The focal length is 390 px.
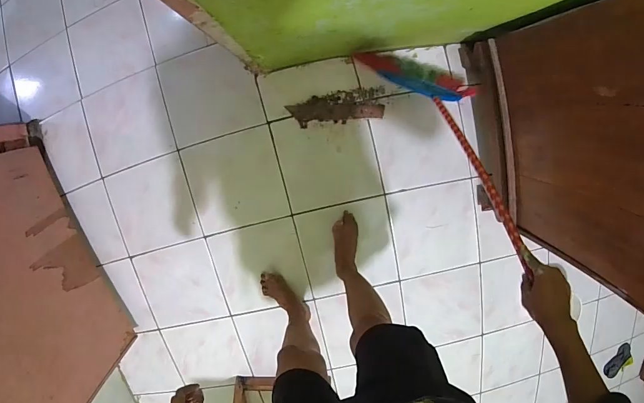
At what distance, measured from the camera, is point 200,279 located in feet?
4.056

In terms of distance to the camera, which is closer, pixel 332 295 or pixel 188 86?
pixel 188 86

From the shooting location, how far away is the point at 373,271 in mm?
1240

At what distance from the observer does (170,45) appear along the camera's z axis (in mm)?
1106

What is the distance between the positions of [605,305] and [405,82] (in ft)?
4.140

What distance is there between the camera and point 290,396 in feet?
2.129

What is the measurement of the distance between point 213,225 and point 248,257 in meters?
0.156

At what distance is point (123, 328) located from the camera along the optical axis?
118.6 centimetres

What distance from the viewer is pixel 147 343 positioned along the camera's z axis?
1.293m

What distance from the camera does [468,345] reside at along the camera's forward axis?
1.306 meters

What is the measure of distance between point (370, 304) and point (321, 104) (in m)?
0.607

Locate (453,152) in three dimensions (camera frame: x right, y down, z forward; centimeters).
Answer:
(42.2, -16.8, 118.4)

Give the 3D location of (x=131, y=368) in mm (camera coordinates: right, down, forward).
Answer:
(-779, 663, 1316)

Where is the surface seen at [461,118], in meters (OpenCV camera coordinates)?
(0.441, -0.275, 1.149)

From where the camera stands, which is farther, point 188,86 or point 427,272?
point 427,272

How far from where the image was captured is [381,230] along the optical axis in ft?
3.988

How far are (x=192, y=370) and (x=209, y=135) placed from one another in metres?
0.883

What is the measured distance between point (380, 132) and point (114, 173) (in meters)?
0.874

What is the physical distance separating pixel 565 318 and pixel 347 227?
818mm

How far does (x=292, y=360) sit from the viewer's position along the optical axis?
78.7 cm
